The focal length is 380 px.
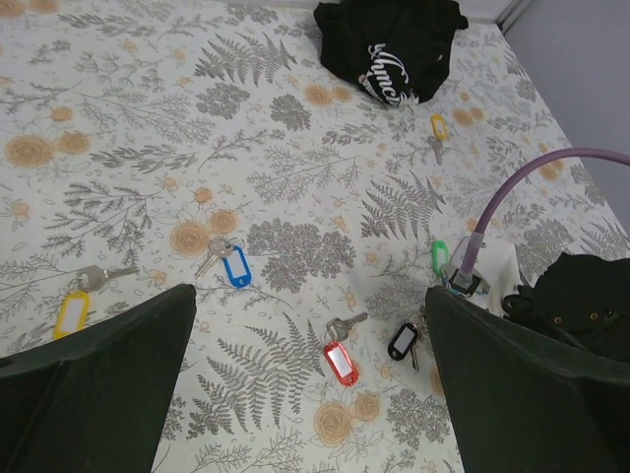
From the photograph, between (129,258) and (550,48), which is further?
(550,48)

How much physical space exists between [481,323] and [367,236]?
1.244 feet

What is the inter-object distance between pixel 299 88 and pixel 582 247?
51.4 cm

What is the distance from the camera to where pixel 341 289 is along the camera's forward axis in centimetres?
43.8

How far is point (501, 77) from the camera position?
2.422 ft

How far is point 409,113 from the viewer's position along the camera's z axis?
601 millimetres

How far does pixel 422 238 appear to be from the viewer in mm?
509

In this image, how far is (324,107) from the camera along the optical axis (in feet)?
1.783

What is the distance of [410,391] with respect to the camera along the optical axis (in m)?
0.417

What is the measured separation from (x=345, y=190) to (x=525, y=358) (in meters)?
0.426

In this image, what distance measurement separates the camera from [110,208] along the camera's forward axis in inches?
15.23

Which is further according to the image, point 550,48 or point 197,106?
point 550,48

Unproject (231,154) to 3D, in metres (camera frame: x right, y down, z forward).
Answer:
(-0.103, -0.105, 0.461)

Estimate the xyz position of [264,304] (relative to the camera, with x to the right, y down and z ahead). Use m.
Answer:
(-0.056, 0.066, 0.401)

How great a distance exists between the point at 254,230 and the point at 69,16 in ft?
1.153

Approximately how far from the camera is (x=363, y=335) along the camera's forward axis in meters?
0.425

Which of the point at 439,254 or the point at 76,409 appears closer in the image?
the point at 76,409

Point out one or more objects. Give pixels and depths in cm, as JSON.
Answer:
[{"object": "red-tagged key", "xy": [342, 362], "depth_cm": 40.2}, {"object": "tabletop", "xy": [296, 148], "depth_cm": 49.8}]
